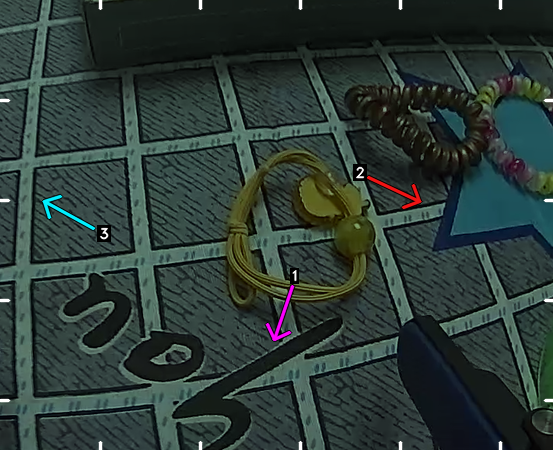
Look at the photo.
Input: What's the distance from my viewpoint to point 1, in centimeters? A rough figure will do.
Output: 14 centimetres
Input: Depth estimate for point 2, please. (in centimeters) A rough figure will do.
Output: 17 centimetres
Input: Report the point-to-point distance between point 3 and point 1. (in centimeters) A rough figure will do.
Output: 9 centimetres
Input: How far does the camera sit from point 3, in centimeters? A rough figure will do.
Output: 15 centimetres
